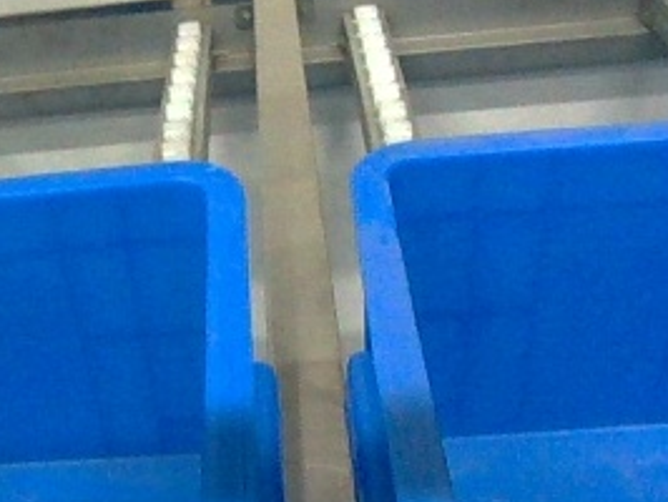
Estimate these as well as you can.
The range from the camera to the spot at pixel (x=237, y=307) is 34.8 centimetres.
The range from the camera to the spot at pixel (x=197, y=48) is 95.7 centimetres.
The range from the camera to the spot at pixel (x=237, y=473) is 28.3 centimetres.
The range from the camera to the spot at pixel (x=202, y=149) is 82.8 centimetres.
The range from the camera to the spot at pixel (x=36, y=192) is 40.6 centimetres.
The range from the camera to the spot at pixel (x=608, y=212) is 43.9 centimetres.
